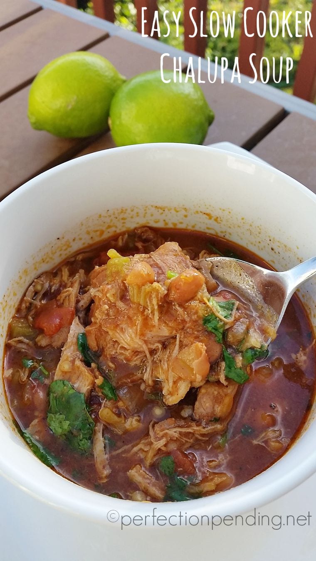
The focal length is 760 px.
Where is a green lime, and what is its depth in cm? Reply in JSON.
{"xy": [159, 111], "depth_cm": 36.3}
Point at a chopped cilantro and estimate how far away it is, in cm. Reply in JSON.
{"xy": [70, 415], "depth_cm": 30.0}
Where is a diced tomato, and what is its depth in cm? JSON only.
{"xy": [53, 317], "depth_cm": 32.2}
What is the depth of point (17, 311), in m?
0.32
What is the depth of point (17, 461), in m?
0.25
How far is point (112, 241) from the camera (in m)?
0.35
